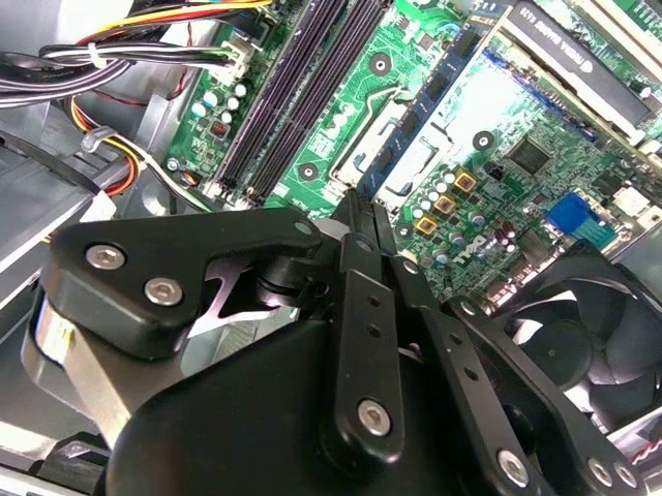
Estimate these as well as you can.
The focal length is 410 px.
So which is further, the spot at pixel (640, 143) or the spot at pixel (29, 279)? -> The spot at pixel (29, 279).
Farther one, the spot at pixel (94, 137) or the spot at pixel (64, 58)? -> The spot at pixel (94, 137).
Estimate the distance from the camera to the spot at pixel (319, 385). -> 7.3 centimeters.
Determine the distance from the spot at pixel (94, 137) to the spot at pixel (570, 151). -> 27.1 centimeters.
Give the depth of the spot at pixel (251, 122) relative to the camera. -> 22.3 centimeters.
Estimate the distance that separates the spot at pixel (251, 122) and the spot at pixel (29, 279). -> 14.0 centimeters.
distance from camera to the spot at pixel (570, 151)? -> 24.0 centimeters.
